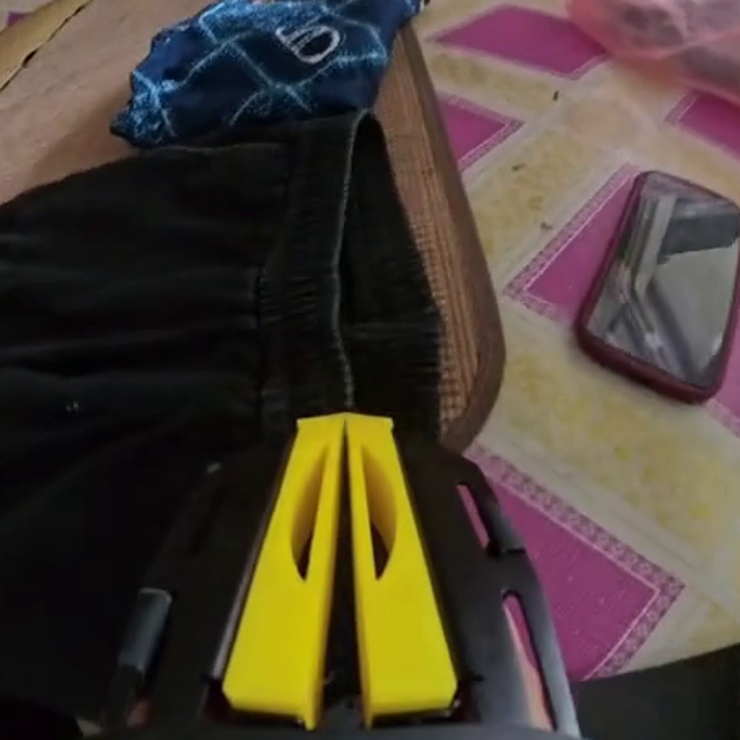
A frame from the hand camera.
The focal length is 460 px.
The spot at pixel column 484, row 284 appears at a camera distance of 34.5 cm.
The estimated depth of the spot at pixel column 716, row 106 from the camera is 44.5 cm.
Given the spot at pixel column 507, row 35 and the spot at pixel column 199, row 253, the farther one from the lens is the spot at pixel column 507, row 35.
